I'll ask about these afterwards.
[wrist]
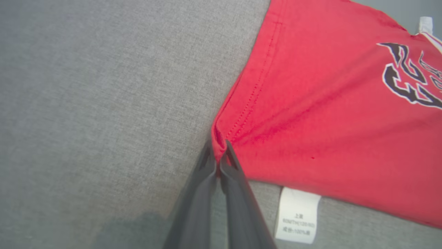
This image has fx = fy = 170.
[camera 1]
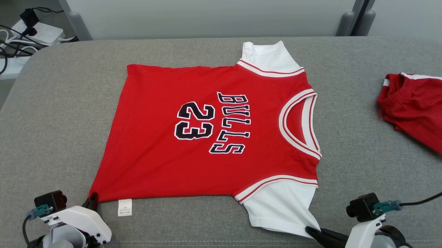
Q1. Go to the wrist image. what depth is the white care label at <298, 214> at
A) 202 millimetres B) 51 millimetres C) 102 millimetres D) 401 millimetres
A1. C) 102 millimetres

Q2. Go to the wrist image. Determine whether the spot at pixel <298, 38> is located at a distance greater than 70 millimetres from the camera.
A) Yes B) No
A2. A) Yes

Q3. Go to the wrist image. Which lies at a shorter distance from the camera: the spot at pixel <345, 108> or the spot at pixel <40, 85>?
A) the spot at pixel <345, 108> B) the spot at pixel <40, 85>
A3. B) the spot at pixel <40, 85>

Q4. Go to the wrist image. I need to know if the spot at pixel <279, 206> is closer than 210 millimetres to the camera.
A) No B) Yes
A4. B) Yes

